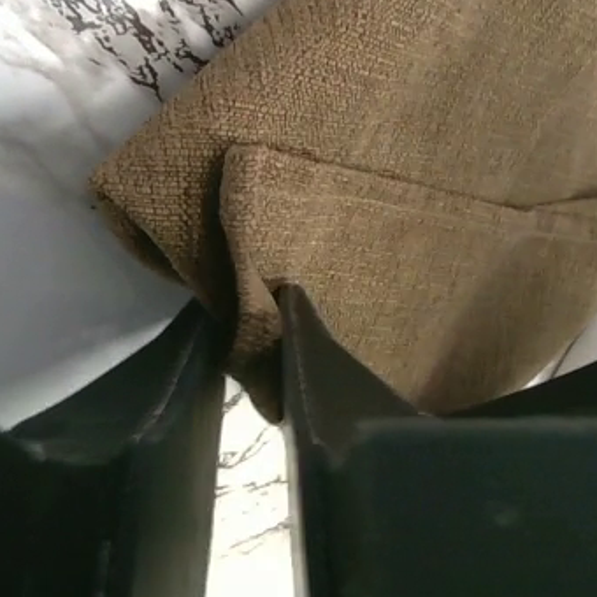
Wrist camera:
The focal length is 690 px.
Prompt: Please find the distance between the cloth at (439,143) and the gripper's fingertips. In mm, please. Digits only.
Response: 71

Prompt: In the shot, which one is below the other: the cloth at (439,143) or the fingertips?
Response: the fingertips

